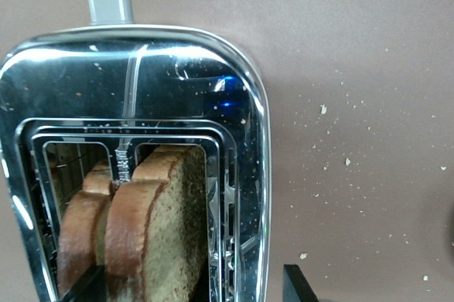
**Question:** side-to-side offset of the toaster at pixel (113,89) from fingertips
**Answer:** Left: 1.5 inches

